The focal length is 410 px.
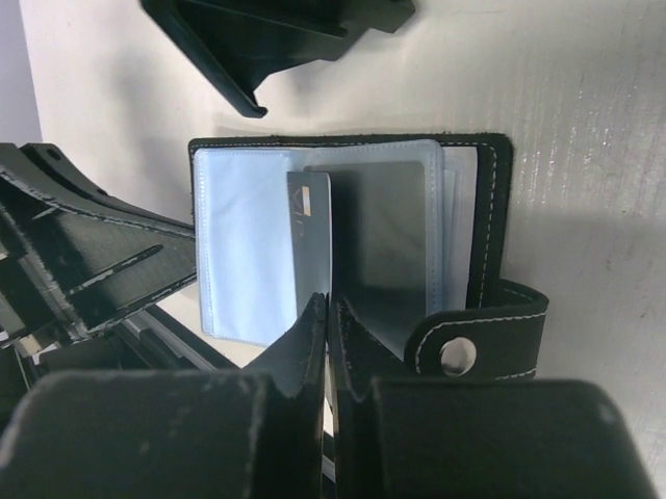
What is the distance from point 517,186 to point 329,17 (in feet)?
0.226

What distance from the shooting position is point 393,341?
0.139 meters

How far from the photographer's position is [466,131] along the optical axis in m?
0.121

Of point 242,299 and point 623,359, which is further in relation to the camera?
point 242,299

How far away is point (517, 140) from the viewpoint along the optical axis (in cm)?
11.1

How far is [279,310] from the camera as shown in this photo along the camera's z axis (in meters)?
0.192

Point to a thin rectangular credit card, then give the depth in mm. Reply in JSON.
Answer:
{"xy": [310, 239], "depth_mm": 159}

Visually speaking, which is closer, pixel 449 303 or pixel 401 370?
pixel 401 370

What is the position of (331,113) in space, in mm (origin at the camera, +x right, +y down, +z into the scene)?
(-1, -52, 158)

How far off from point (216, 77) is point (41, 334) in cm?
15.8

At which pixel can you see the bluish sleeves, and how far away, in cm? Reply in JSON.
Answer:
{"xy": [245, 239], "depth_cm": 19.6}

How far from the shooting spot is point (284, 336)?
0.326 feet

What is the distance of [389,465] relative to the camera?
0.096 feet

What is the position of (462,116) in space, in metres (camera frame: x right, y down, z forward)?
(0.038, -0.039, 0.121)

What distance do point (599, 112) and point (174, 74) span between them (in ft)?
0.750

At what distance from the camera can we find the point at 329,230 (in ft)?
0.484

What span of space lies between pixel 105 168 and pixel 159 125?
0.372 ft

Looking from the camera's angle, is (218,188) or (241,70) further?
(218,188)

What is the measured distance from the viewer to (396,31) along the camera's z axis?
13.0 cm
